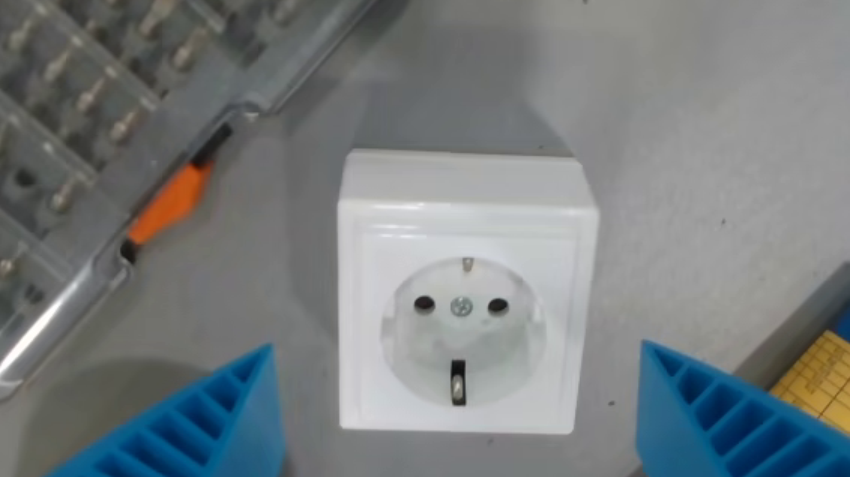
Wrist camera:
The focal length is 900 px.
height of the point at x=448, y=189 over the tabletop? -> 3.3 centimetres.
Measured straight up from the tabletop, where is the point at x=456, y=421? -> 4.8 centimetres.
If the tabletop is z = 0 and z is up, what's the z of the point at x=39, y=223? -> 1.6 centimetres.
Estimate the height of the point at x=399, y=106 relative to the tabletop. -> 0.0 centimetres.
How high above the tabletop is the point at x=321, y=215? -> 0.0 centimetres.
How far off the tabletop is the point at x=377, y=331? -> 5.0 centimetres.
